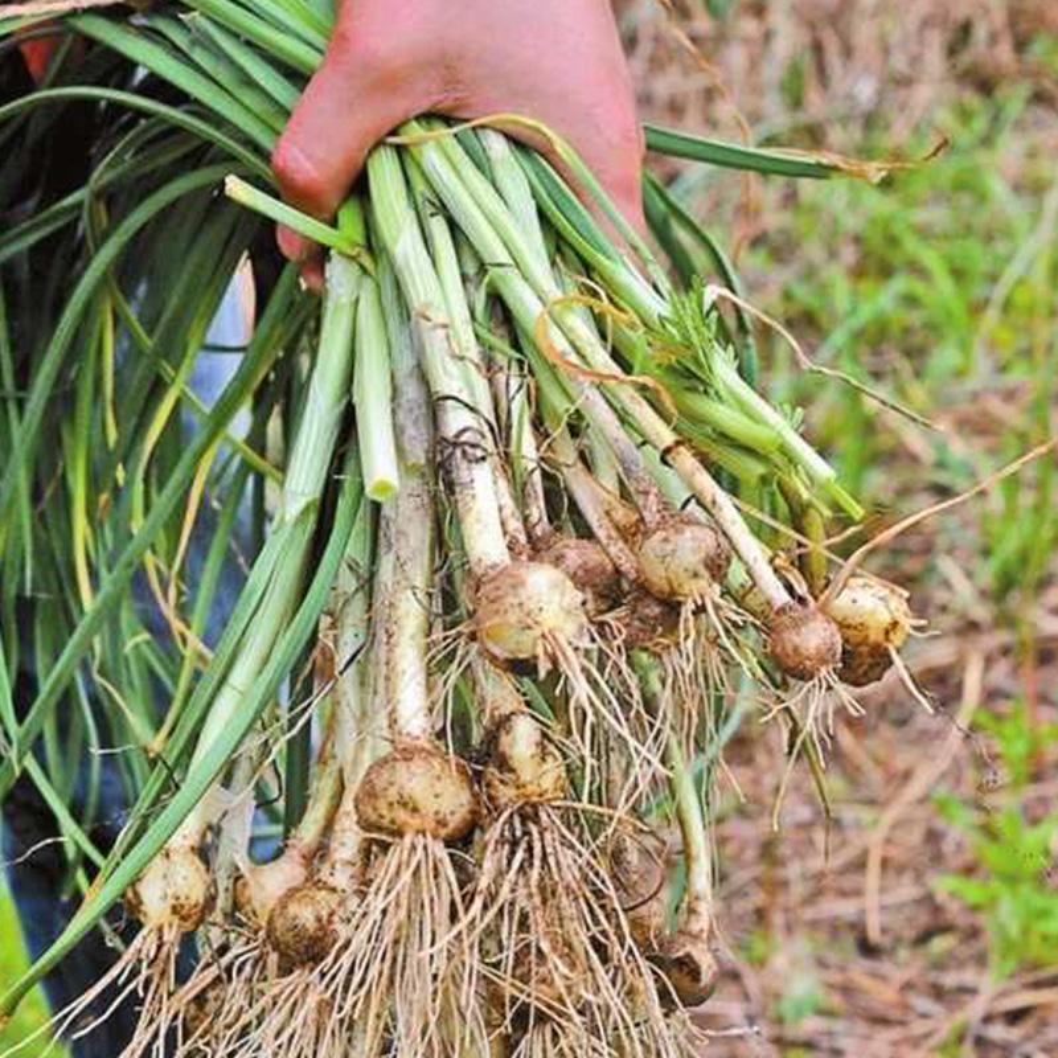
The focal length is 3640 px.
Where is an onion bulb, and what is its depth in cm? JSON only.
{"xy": [417, 794], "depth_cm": 72.3}
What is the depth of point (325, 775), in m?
0.768
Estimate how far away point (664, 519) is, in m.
0.743
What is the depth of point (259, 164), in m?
0.819
